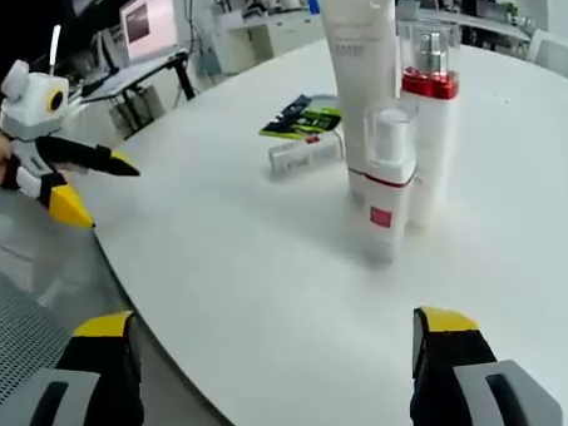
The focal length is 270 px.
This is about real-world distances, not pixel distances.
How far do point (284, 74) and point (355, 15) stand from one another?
1.760 feet

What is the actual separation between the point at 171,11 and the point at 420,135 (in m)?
0.748

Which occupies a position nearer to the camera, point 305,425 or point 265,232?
point 305,425

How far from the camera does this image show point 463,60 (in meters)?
0.535

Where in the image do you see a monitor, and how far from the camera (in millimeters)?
(148, 21), 589 millimeters

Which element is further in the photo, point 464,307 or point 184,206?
point 184,206

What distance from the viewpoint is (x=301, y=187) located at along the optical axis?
0.945 ft

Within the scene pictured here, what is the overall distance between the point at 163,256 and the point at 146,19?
799mm

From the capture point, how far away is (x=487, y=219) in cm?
19.8

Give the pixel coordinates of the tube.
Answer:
(361, 58)

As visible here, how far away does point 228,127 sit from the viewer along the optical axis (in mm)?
445

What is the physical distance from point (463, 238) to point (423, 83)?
13.9 cm

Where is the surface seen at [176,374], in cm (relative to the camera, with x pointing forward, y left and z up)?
(17.1, 8.4, -13.0)

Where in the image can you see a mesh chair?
(16, 297)

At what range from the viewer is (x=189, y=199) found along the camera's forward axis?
316 millimetres

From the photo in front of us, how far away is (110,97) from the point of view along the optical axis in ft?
1.623

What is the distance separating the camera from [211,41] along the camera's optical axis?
3.218m

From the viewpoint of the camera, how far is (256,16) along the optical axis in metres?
3.274

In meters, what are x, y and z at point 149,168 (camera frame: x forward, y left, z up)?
(0.408, 0.229, 0.074)

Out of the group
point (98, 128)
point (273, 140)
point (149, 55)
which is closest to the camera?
point (273, 140)
